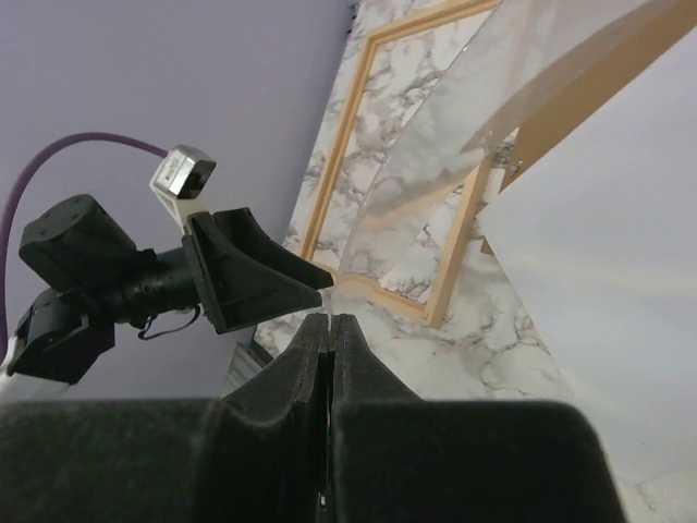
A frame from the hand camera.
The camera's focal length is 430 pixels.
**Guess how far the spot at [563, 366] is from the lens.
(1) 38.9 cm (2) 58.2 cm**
1

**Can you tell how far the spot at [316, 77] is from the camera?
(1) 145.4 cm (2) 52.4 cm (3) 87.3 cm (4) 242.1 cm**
3

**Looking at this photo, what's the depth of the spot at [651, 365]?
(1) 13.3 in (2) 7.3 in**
1

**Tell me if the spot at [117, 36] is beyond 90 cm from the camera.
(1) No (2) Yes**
1

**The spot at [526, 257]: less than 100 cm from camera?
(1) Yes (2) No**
1

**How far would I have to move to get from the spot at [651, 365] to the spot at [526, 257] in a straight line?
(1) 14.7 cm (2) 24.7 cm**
1

